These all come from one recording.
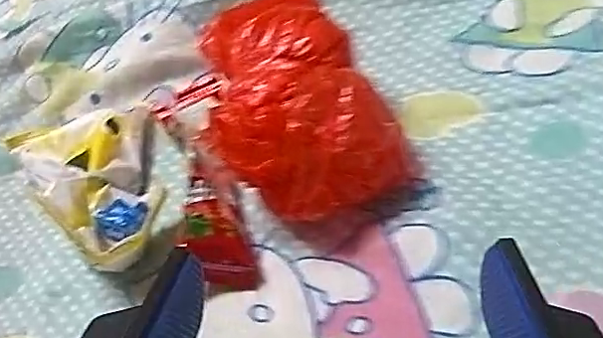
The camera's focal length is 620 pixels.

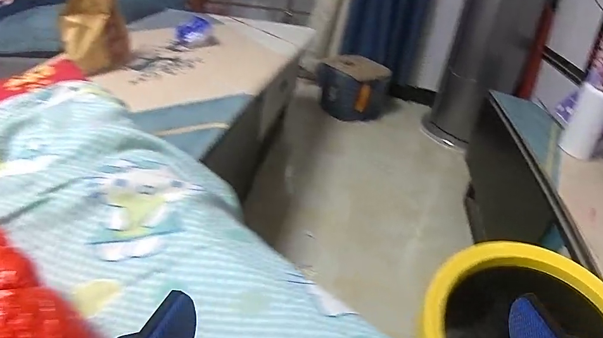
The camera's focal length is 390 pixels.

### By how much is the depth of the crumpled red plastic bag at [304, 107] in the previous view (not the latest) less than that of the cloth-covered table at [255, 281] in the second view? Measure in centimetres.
3.6 centimetres

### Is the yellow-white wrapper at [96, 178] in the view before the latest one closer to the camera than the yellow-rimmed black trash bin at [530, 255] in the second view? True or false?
true

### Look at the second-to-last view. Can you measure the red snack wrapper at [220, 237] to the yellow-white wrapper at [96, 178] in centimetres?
about 6.2 centimetres

